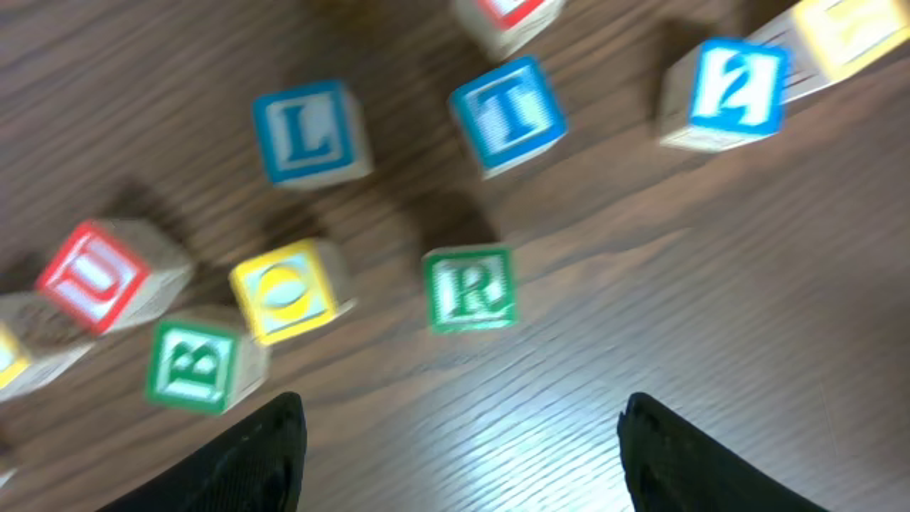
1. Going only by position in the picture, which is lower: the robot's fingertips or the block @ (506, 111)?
the robot's fingertips
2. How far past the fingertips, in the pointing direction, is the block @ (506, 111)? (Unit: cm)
9.0
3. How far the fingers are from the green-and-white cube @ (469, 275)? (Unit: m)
0.070
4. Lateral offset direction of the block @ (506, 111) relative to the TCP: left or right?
right
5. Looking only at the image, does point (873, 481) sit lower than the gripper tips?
yes
